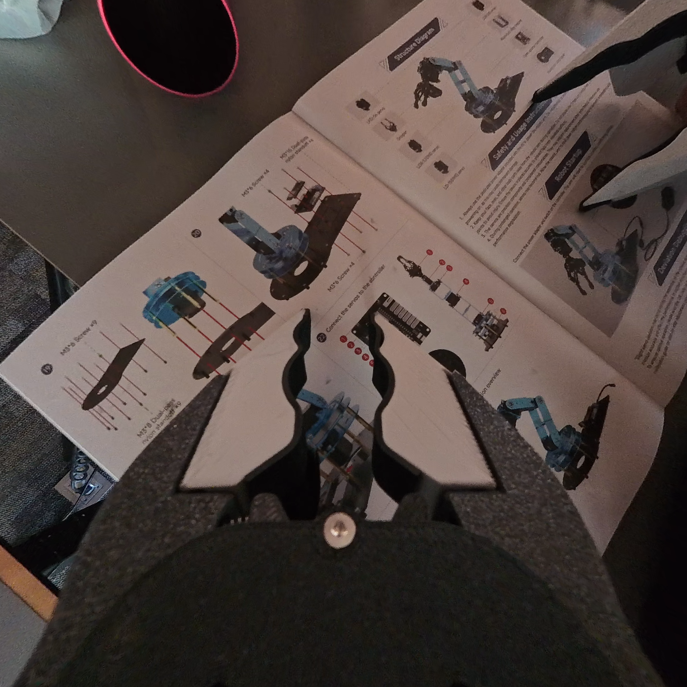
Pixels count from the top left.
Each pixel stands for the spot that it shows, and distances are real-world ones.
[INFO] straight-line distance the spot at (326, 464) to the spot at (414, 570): 0.099 m
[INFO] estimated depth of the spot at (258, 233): 0.162 m
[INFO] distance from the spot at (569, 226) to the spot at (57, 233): 0.297 m
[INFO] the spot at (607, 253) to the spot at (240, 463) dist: 0.244 m
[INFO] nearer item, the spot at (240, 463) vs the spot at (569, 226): the spot at (240, 463)
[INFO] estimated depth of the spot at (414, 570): 0.047 m
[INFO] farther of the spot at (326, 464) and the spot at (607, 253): the spot at (607, 253)
